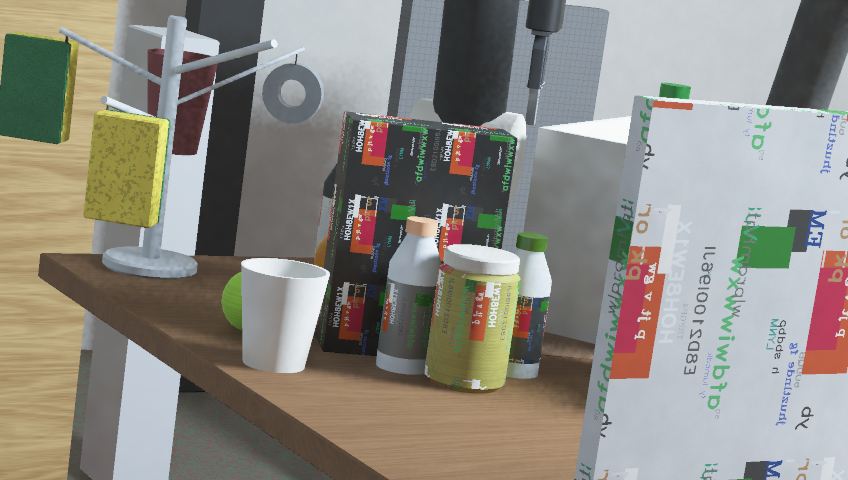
The sponge @ (x=126, y=168) and the jar @ (x=473, y=319): distance?
1.4 ft.

Tell me the distance from the viewpoint to the jar @ (x=473, y=319).
5.8 ft.

Pick the nearer of the sponge @ (x=126, y=168) and point (x=598, y=14).
The sponge @ (x=126, y=168).

At what distance from the camera does point (x=407, y=196) appear?
6.1 ft.

Which has the larger depth value, point (x=550, y=229) or the cup @ (x=280, y=312)?
Point (x=550, y=229).

camera to point (x=523, y=272) distance pls
6.1 ft.

How far away from the viewer does point (x=486, y=360) sit?
5.9 ft.

